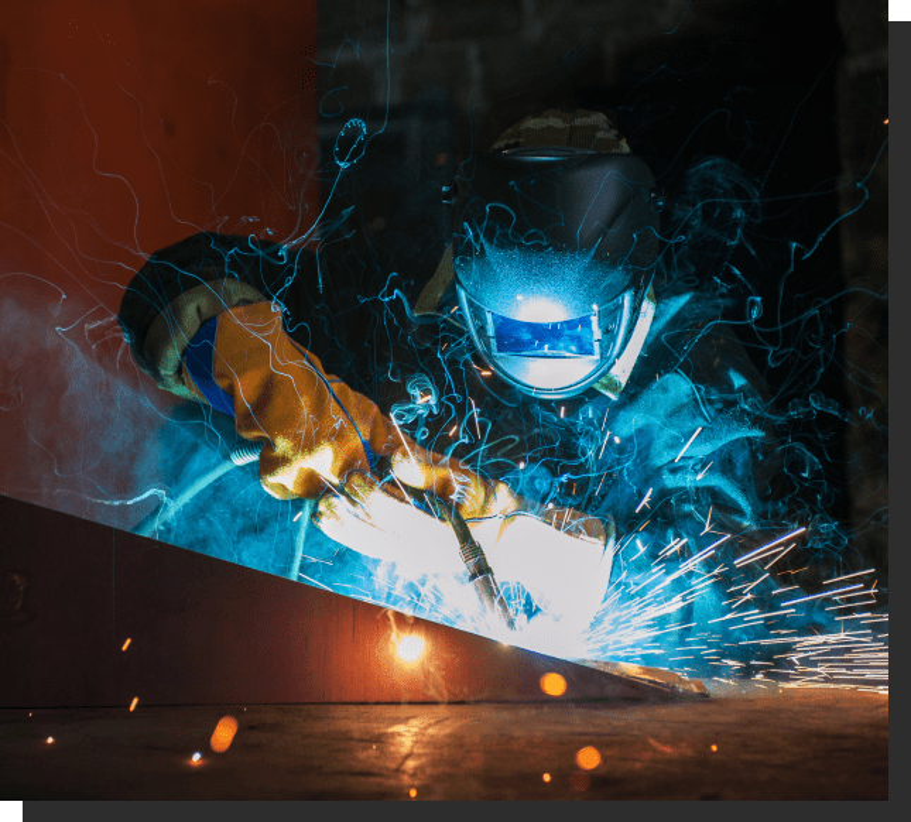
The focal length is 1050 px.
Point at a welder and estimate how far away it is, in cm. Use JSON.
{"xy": [476, 359], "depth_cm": 135.1}
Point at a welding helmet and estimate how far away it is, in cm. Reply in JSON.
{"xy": [554, 263], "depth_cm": 116.9}
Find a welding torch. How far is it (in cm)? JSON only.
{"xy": [465, 545], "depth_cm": 113.0}
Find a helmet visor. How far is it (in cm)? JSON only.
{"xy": [551, 345], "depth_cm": 119.1}
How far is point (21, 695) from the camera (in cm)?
96.9
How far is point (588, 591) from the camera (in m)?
1.209
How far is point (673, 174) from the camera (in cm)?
142.3
